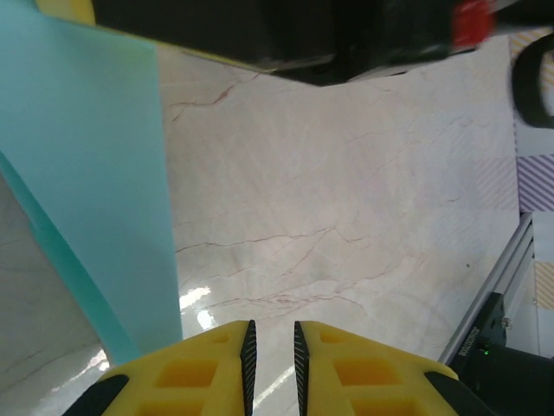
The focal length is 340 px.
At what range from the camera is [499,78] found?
391 mm

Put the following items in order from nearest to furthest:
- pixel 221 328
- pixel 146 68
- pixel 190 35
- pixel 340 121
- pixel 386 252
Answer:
pixel 190 35 → pixel 221 328 → pixel 146 68 → pixel 340 121 → pixel 386 252

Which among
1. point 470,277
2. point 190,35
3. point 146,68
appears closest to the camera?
point 190,35

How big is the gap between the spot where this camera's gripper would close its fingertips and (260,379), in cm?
6.8

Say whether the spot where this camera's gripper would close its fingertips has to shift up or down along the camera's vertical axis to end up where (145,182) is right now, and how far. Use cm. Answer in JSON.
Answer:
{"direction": "up", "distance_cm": 4.4}

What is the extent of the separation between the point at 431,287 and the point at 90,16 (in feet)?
0.918

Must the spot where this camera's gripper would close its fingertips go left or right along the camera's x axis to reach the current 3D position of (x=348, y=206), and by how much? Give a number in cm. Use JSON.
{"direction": "right", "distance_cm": 4.1}

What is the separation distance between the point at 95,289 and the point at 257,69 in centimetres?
7.9

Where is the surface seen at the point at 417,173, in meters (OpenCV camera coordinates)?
(0.106, -0.026, 0.247)

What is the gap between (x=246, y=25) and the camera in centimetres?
6.1

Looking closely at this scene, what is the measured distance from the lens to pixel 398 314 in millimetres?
233

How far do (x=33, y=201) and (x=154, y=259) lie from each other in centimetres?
3.9

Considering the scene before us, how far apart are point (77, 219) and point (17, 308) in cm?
2.7

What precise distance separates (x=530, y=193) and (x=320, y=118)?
0.509m

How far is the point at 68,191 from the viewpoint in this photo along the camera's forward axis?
0.314 ft

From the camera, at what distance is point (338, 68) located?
8.6 cm

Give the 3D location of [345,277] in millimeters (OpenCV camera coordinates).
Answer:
(41, 38, 189)

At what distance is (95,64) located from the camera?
0.326 feet

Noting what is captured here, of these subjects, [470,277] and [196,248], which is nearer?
[196,248]

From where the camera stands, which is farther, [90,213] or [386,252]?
[386,252]

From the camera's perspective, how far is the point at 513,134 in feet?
1.449

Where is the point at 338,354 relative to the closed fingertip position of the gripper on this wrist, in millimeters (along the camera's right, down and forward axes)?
(13, -5, -23)

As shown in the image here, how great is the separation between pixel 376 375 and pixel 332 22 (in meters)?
0.071

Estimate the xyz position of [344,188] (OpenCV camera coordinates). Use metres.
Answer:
(0.040, -0.011, 0.186)

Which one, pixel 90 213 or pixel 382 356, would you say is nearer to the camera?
pixel 382 356

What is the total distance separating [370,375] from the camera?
7.0 centimetres

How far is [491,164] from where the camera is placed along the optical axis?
0.373 metres
